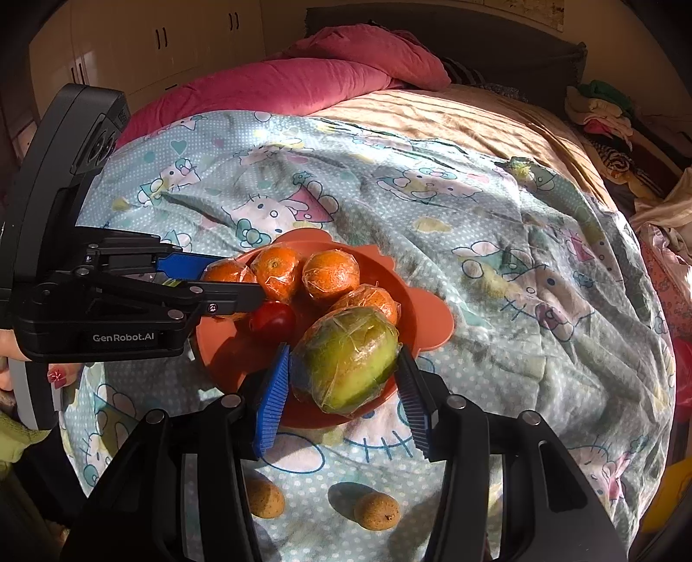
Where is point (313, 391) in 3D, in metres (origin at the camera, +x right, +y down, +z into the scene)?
(-0.012, 0.042, 0.099)

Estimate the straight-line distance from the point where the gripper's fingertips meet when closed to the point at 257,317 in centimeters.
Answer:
6.4

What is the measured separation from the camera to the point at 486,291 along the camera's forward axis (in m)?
0.17

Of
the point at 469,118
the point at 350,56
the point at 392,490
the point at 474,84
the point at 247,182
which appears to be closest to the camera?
the point at 392,490

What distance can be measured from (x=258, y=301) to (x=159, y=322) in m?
0.08

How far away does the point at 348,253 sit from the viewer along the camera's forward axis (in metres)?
0.20

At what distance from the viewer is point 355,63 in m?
0.60

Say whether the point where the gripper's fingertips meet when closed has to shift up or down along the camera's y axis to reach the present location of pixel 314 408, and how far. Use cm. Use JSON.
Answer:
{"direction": "down", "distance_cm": 2.5}

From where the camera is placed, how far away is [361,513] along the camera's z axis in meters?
0.10

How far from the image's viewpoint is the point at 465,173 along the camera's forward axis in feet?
1.03

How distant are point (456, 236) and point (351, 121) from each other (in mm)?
384

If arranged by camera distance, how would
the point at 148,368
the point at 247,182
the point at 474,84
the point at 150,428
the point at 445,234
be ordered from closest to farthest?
the point at 150,428 → the point at 148,368 → the point at 445,234 → the point at 247,182 → the point at 474,84

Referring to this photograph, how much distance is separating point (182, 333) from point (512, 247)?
256mm

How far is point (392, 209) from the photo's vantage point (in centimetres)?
25.7

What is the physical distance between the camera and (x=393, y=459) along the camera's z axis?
11.9 centimetres

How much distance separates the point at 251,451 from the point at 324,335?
0.05 meters

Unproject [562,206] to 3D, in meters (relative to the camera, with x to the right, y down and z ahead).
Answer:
(0.304, -0.109, 0.261)

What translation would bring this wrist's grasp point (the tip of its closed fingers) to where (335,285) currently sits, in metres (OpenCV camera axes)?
(-0.006, -0.037, 0.039)

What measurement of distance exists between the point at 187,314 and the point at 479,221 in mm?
259

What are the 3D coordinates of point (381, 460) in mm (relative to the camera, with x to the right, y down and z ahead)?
(20, 94, 119)

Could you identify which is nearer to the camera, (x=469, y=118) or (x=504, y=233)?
(x=504, y=233)

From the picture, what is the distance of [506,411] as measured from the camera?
11.8cm

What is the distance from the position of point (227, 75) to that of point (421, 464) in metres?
0.71

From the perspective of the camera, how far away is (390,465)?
0.12 m

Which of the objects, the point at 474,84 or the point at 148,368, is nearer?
the point at 148,368

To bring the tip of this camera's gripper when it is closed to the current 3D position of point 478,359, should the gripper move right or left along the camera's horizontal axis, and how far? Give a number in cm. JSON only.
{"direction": "right", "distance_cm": 8.0}

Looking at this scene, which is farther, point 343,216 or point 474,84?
point 474,84
